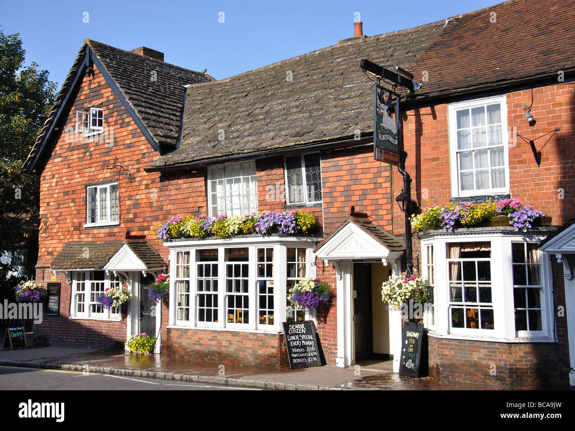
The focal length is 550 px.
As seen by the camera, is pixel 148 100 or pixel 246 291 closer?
pixel 246 291

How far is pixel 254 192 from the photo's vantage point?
1537 cm

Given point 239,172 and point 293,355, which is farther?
point 239,172

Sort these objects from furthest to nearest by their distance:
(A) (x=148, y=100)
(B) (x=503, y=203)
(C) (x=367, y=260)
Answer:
(A) (x=148, y=100) > (C) (x=367, y=260) > (B) (x=503, y=203)

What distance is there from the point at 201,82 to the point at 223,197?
9.36 meters

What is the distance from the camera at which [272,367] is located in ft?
44.1

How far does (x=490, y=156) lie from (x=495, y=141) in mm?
321

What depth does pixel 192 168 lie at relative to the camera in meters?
16.3

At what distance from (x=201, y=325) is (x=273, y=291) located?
259 centimetres

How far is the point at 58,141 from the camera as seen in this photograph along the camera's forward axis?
2019 centimetres

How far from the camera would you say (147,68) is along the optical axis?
2116 centimetres

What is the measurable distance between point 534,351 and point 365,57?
31.2ft

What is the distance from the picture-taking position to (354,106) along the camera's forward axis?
14321 mm

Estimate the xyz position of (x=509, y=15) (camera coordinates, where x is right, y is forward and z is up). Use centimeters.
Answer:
(582, 1454, 526)

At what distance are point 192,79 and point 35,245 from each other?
36.3ft

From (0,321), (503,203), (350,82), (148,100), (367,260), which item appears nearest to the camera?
(503,203)

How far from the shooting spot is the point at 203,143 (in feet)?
55.2

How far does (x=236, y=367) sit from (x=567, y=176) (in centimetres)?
869

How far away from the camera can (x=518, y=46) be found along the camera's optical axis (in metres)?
12.7

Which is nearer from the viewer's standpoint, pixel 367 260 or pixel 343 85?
pixel 367 260

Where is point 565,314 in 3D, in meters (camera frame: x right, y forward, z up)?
(5.19, 10.35, -1.84)

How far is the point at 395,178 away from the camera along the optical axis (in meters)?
12.9

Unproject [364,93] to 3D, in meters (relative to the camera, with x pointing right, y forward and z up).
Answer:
(2.03, 14.60, 3.22)
